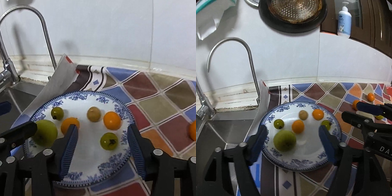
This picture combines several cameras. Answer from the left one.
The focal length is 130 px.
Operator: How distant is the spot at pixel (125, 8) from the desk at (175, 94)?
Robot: about 237 millimetres
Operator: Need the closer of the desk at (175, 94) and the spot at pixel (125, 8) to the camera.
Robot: the spot at pixel (125, 8)
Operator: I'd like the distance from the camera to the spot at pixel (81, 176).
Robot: about 169 millimetres
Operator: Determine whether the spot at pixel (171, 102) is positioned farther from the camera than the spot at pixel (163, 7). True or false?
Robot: true
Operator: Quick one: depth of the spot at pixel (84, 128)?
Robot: about 248 millimetres
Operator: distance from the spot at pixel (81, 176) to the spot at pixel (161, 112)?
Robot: about 202 millimetres
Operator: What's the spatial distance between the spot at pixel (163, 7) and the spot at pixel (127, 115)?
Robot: about 245 millimetres
